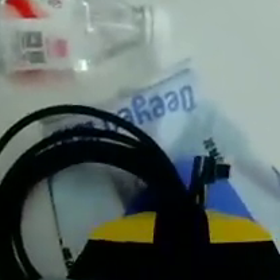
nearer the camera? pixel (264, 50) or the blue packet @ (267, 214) The blue packet @ (267, 214).
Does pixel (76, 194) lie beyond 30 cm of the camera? No.
